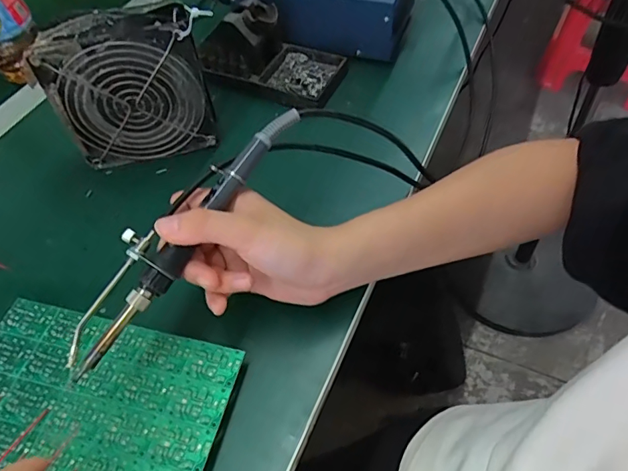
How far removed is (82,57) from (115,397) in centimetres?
24.4

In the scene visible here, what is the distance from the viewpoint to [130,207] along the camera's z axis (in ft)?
1.373

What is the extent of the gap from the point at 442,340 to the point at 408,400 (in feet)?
0.497

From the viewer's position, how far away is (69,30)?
0.360 meters

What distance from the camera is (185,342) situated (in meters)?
0.318

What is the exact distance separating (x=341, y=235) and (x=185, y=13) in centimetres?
22.4

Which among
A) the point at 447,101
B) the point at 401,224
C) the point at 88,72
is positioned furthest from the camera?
the point at 447,101

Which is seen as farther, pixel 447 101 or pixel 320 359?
pixel 447 101

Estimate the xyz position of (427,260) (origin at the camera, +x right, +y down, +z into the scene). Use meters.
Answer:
(0.081, 0.018, 0.339)

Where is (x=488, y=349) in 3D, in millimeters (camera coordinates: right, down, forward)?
(401, 263, 1096)

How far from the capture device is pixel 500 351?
109.1 cm

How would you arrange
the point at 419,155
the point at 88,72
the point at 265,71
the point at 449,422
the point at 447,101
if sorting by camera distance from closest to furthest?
the point at 88,72
the point at 449,422
the point at 265,71
the point at 447,101
the point at 419,155

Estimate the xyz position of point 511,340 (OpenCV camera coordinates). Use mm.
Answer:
(455, 242, 1099)

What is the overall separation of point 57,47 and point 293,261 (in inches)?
9.36

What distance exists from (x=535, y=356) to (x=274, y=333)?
3.112ft

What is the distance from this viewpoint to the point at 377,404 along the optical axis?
1040 millimetres

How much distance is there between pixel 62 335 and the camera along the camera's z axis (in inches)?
12.83

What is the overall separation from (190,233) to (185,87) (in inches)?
6.58

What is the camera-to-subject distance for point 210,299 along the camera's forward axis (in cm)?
30.0

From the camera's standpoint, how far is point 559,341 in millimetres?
1078

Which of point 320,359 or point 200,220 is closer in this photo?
point 200,220

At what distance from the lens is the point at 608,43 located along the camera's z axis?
2.200 ft

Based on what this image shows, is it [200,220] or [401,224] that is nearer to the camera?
[200,220]
